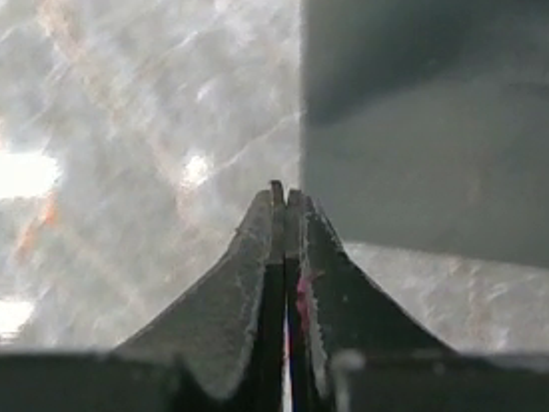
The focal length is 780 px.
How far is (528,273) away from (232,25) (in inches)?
3.92

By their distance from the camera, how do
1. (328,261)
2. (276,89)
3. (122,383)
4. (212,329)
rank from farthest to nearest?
1. (276,89)
2. (328,261)
3. (212,329)
4. (122,383)

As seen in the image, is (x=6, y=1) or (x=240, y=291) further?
(x=6, y=1)

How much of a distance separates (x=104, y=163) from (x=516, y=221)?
0.364ft

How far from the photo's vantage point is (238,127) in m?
0.199

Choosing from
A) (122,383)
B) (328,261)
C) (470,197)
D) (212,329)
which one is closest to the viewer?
(122,383)

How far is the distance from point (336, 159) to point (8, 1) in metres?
0.093

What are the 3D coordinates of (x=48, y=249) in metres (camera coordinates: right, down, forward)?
(-0.068, 0.012, 0.242)

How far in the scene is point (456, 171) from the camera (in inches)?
6.48

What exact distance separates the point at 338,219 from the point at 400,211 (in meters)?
0.015

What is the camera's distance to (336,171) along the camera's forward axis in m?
0.173

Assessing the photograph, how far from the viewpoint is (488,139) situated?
0.157 m

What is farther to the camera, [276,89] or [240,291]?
[276,89]

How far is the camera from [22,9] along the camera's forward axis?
7.61 inches

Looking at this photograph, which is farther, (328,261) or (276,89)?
(276,89)

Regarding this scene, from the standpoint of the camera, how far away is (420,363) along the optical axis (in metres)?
0.035

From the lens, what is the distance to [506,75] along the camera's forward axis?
0.147 meters

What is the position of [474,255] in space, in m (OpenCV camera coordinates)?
(0.045, 0.011, 0.179)

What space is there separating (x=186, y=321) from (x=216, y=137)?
0.116 m

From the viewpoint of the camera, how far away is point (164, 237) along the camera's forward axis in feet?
0.748

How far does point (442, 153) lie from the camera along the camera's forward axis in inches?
6.39

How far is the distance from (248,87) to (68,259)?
0.087m

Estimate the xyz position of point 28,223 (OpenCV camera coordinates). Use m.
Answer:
(-0.073, 0.005, 0.237)
